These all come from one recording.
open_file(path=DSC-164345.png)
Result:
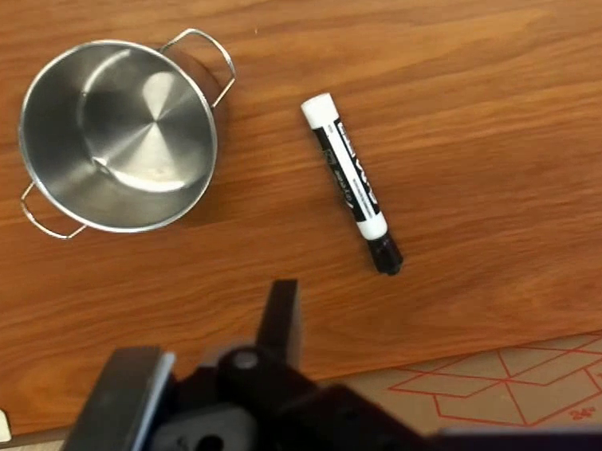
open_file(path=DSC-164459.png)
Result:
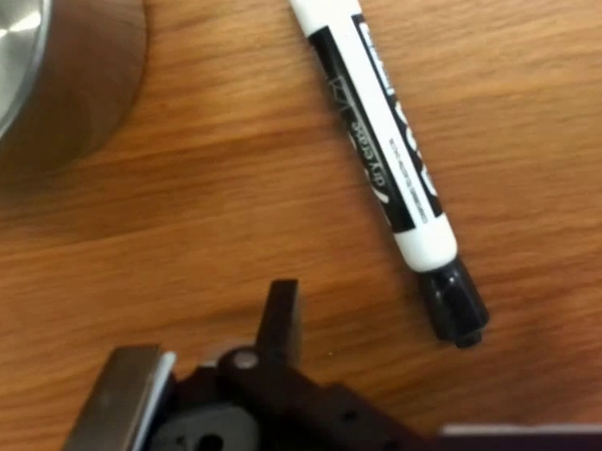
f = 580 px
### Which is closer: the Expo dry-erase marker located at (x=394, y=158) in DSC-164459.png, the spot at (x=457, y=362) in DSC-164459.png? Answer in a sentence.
The Expo dry-erase marker located at (x=394, y=158) in DSC-164459.png is the nearer one.

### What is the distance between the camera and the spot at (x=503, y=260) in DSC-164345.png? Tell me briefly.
Estimated at 37.9 cm.

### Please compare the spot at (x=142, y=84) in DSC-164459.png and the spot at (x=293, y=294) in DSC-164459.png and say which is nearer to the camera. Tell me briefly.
The spot at (x=293, y=294) in DSC-164459.png, I think.

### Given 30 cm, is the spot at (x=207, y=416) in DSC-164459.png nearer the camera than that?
yes

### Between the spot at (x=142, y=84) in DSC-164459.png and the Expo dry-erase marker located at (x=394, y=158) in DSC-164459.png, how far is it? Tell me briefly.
~8.6 cm

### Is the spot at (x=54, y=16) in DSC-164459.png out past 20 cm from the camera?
no

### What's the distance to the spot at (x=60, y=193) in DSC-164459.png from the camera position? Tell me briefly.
Depth: 20.4 cm.

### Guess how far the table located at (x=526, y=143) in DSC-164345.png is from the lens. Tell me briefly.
Around 35.5 cm.

